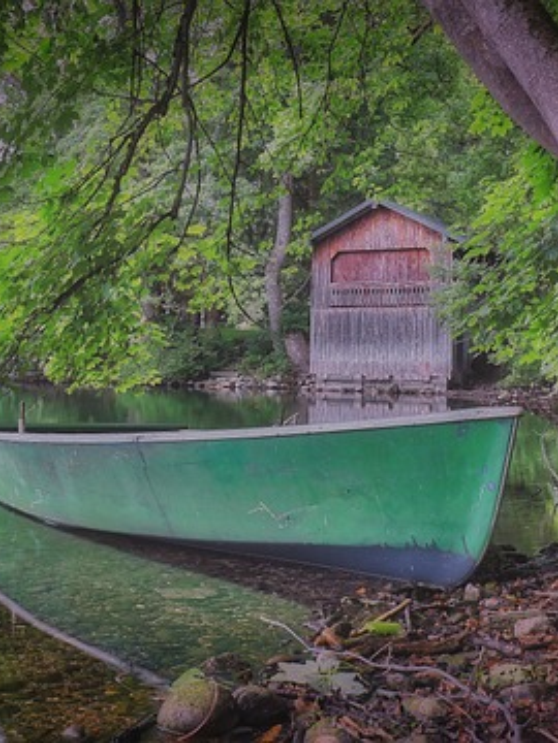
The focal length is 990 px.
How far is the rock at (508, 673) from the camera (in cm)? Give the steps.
Endpoints: (483, 677), (532, 670)
True span ≈ 19.7 cm
Apparent span = √((532 − 483)² + (677 − 670)²) = 49 px
Distance = focal length × true span / apparent span = 990 × 19.7 / 49 = 398.0 cm
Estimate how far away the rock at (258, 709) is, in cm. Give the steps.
Endpoints: (233, 706), (292, 706)
True span ≈ 23.7 cm
Apparent span = 292 − 233 = 59 px
Distance = focal length × true span / apparent span = 990 × 23.7 / 59 = 397.7 cm
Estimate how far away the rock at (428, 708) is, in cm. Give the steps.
Endpoints: (403, 708), (448, 709)
True span ≈ 17.0 cm
Apparent span = √((448 − 403)² + (709 − 708)²) = 45 px
Distance = focal length × true span / apparent span = 990 × 17.0 / 45 = 374.0 cm
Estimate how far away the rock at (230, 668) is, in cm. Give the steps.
Endpoints: (202, 663), (254, 675)
True span ≈ 26.6 cm
Apparent span = √((254 − 202)² + (675 − 663)²) = 53 px
Distance = focal length × true span / apparent span = 990 × 26.6 / 53 = 496.9 cm
